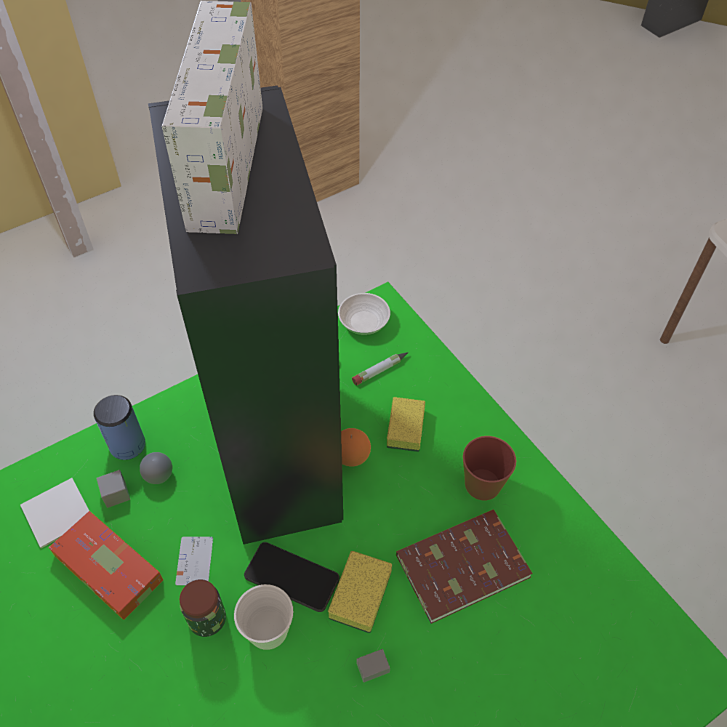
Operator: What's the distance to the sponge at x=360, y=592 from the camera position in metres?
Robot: The distance between the lens and the sponge at x=360, y=592 is 1.31 metres.
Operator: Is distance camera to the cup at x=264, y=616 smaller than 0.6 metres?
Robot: no
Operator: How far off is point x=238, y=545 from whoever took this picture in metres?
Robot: Point x=238, y=545 lies at roughly 1.39 metres from the camera.
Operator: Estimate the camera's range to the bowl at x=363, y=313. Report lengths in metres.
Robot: Measured from the camera, the bowl at x=363, y=313 is 1.70 metres away.
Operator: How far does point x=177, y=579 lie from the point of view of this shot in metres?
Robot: Point x=177, y=579 lies at roughly 1.36 metres from the camera.
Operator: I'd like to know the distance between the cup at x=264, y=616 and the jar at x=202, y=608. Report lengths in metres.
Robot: The jar at x=202, y=608 lies at a distance from the cup at x=264, y=616 of about 0.13 metres.
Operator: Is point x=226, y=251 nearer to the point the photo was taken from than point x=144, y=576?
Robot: yes
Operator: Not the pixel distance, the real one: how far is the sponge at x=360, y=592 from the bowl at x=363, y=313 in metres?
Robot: Measured in 3D, the distance from the sponge at x=360, y=592 to the bowl at x=363, y=313 is 0.61 metres.
